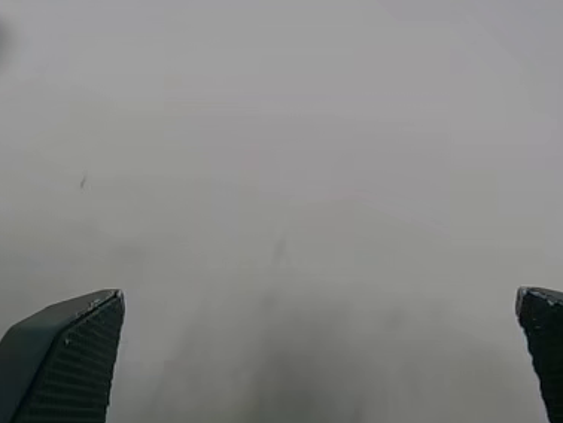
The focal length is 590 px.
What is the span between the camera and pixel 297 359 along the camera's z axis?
0.463 feet

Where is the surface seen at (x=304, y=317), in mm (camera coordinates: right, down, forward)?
(6, 27, 149)

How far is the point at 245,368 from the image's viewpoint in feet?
0.454

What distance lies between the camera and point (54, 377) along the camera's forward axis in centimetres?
6.9

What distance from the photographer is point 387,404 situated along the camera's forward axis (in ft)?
0.431

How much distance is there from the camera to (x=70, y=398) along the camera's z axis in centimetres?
7.4

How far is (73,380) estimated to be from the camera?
0.076 m

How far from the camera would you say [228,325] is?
0.147 m

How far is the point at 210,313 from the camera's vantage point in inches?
5.88

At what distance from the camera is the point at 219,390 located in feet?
0.440

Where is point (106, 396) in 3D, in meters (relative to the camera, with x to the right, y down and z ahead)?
(-0.028, 0.030, 0.091)
